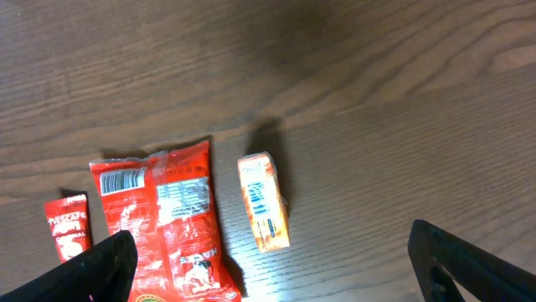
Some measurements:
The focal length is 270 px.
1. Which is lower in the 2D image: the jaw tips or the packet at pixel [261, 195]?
the jaw tips
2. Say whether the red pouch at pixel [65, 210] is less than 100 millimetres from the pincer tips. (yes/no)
no
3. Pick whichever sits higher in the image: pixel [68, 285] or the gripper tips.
the gripper tips
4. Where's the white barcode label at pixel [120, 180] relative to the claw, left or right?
left
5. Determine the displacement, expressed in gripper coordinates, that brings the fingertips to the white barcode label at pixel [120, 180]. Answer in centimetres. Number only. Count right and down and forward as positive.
[-12.7, 5.1, 13.0]
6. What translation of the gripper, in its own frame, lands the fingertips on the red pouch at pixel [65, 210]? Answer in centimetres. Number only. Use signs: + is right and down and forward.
[-19.3, 8.9, 13.8]
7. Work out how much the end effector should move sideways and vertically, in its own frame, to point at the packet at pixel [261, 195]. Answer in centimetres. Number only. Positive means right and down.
[-0.4, 4.7]
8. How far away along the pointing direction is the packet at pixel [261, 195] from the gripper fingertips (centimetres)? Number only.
10.3
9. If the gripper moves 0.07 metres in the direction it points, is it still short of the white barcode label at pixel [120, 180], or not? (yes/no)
yes
